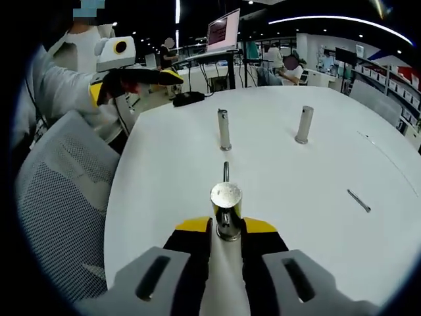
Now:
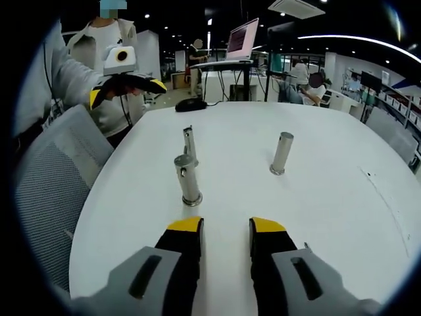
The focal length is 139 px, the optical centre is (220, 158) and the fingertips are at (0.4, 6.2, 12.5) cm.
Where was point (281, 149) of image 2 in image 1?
[304, 120]
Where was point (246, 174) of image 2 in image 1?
[278, 147]
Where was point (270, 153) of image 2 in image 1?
[288, 128]
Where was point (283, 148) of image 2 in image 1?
[307, 119]
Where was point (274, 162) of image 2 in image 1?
[299, 133]
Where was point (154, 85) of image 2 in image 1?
[167, 75]
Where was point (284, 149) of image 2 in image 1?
[307, 120]
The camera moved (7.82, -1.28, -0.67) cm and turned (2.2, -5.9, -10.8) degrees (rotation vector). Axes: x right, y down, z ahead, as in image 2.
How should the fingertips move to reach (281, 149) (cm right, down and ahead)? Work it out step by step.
Match in image 1: (304, 120)
Lens distortion: too large to triangulate
Estimated depth ≈ 18.2 cm
Right of the camera ≈ 8.6 cm
Down from the camera ≈ -1.3 cm
From the fingertips = (right, down, depth) - fingertips = (8.6, -1.3, 18.2) - (0.4, 6.2, 12.5) = (8.2, -7.5, 5.7) cm
Between the fingers? no
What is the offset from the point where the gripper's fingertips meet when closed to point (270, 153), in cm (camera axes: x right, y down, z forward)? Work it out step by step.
Match in image 1: (288, 128)
Lens distortion: too large to triangulate
Estimated depth ≈ 24.9 cm
Right of the camera ≈ 9.4 cm
Down from the camera ≈ -0.9 cm
From the fingertips = (right, down, depth) - fingertips = (9.4, -0.9, 24.9) - (0.4, 6.2, 12.5) = (9.0, -7.1, 12.4) cm
Between the fingers? no
